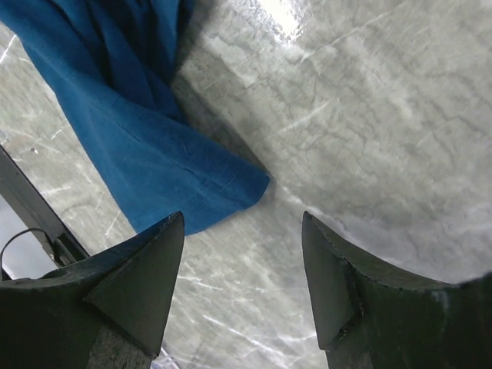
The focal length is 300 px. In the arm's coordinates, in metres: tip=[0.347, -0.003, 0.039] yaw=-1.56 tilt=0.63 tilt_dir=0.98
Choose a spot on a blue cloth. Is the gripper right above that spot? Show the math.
Blue cloth: pixel (103, 53)
Spot straight below the gripper: (256, 205)
Error right in the picture ~ -0.070 m
Error up in the picture ~ 0.074 m
Picture right, in the arm's axes = (cos(yaw), sin(yaw)) = (cos(-1.56), sin(-1.56)) = (0.011, -1.000)
Picture up, in the arm's axes = (-sin(yaw), cos(yaw)) = (1.000, 0.011)
Move = error right * picture right + error up * picture up = -0.070 * (0.011, -1.000) + 0.074 * (1.000, 0.011) = (0.073, 0.071) m
New position = tip + move = (0.347, -0.003) + (0.073, 0.071) = (0.420, 0.068) m
Distance to move = sqrt(0.073**2 + 0.071**2) = 0.102 m
Lined up (within 0.02 m)? 0.102 >= 0.02, so no
